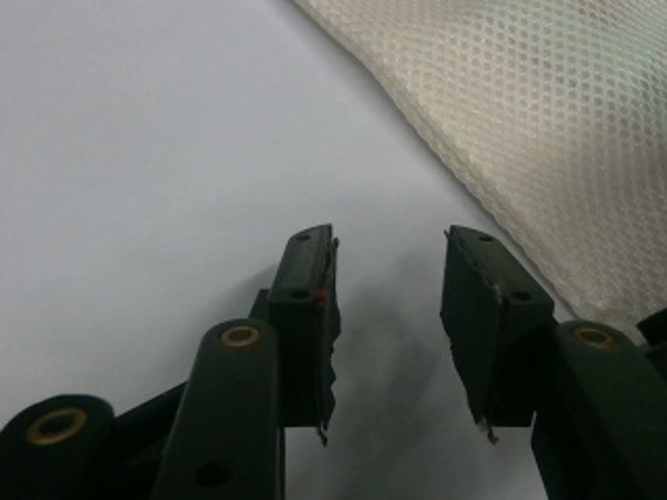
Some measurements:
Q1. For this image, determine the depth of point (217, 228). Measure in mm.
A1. 132 mm.

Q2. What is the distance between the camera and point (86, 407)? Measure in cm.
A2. 6.1 cm.

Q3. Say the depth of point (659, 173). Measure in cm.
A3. 14.2 cm.

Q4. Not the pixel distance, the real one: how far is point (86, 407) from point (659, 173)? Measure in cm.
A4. 16.7 cm.

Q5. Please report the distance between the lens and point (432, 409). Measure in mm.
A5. 111 mm.

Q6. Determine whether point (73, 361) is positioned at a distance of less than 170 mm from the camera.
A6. Yes.

